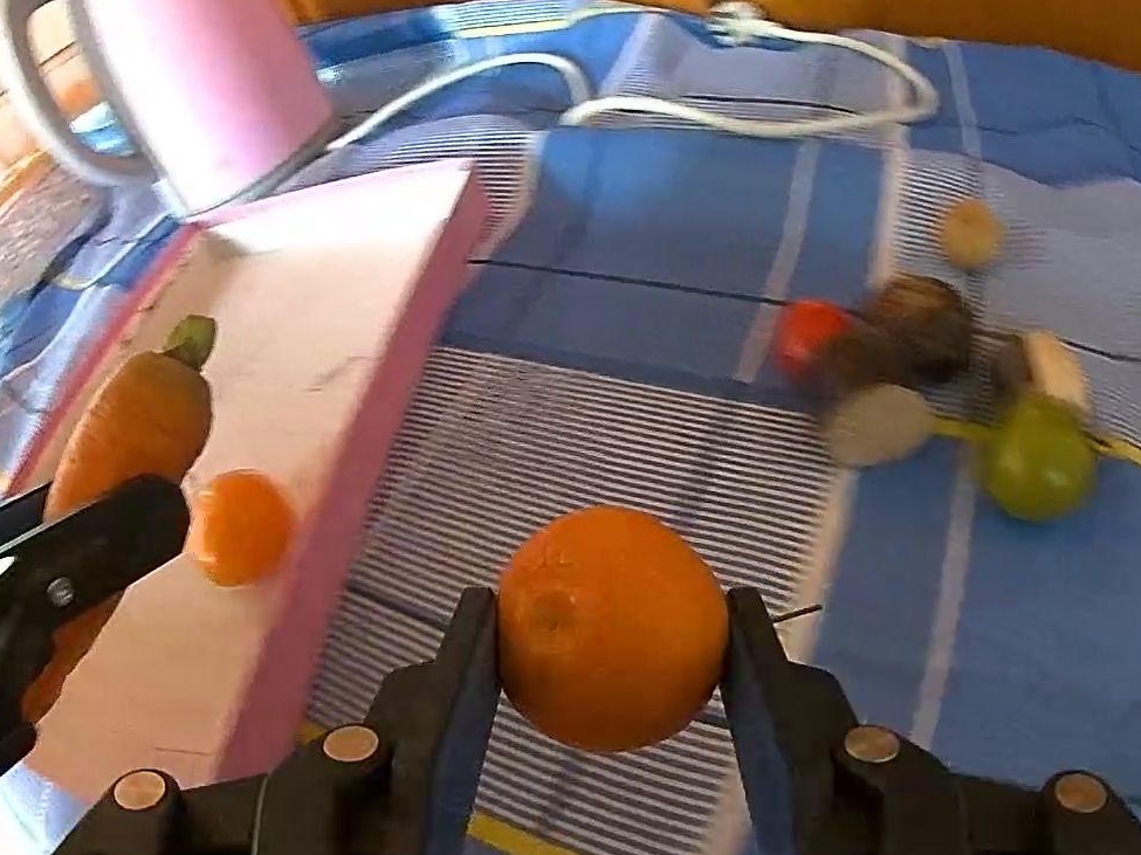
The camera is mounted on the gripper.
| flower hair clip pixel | Not in the image |
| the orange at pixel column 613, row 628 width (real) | 0.035 metres |
